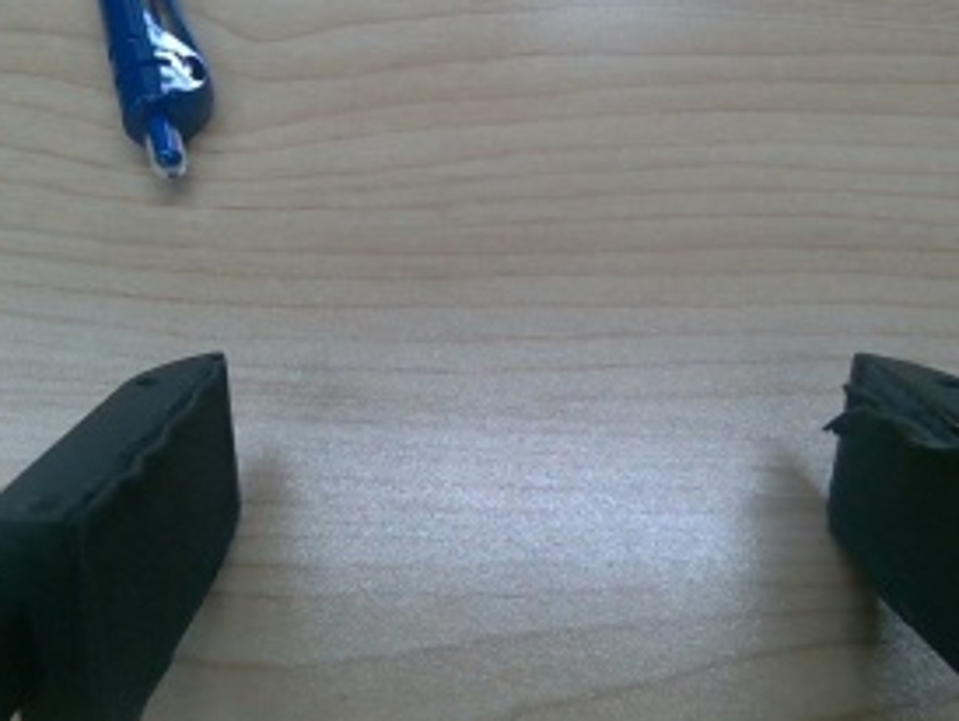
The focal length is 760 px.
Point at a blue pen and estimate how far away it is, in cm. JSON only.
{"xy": [162, 78], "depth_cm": 13.1}
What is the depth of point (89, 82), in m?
0.143
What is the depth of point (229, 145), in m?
0.136
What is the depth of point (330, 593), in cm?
9.9
